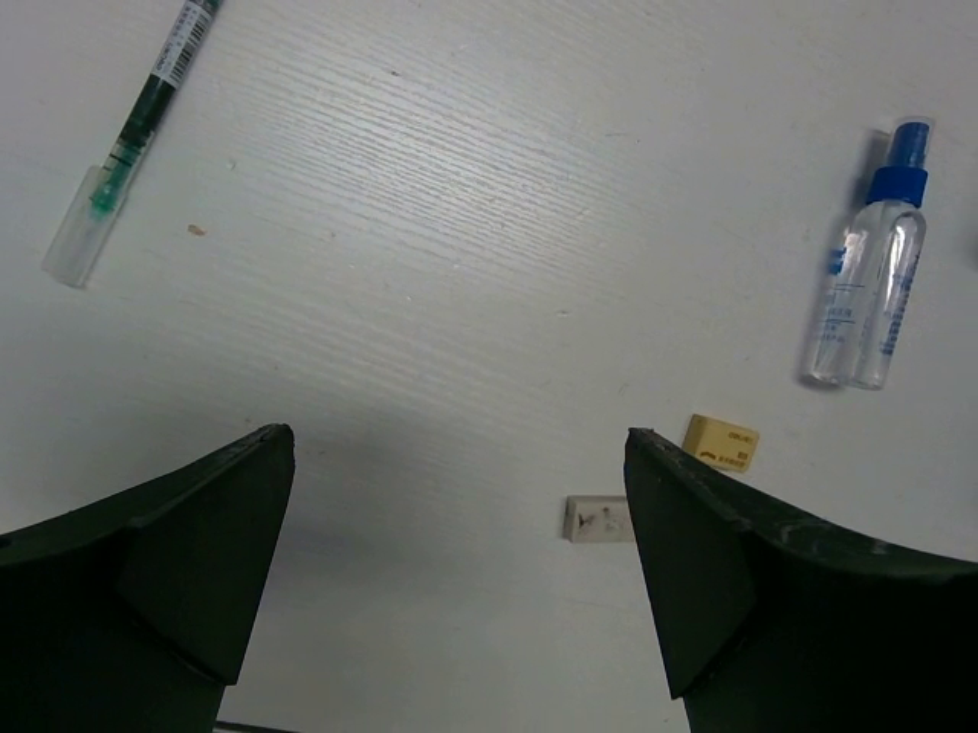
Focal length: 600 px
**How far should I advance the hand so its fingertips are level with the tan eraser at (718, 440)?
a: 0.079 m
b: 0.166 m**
a

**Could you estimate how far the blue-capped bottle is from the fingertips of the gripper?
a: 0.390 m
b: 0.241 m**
b

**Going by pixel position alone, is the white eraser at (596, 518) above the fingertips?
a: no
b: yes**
a

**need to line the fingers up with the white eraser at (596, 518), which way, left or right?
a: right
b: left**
a

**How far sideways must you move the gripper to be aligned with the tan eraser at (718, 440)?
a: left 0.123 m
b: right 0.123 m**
b

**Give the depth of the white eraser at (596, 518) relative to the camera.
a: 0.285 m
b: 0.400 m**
a

